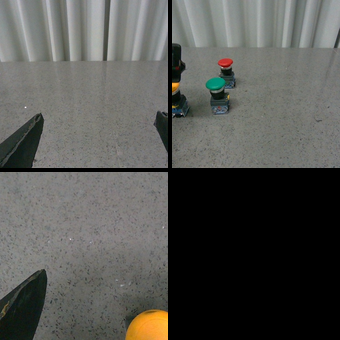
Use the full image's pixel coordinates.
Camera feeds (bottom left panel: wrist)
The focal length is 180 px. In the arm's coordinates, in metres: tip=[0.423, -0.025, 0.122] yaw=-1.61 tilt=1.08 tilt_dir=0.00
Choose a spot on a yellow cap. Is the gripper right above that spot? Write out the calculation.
Yellow cap: at (158, 327)
Spot straight below the gripper: (113, 305)
Offset right in the image: about 0.023 m
Offset up in the image: about -0.025 m
Image right, in the arm's axes = (cos(yaw), sin(yaw)) = (cos(-1.61), sin(-1.61)) = (-0.039, -0.999)
Image up, in the arm's axes = (-sin(yaw), cos(yaw)) = (0.999, -0.039)
Move = offset right * image right + offset up * image up = 0.023 * (-0.039, -0.999) + (-0.025) * (0.999, -0.039) = (-0.026, -0.022) m
New position = tip + move = (0.423, -0.025) + (-0.026, -0.022) = (0.397, -0.047) m
Distance to move = sqrt((-0.026)^2 + (-0.022)^2) = 0.034 m
Lined up (within 0.02 m)? 0.034 >= 0.02, so no
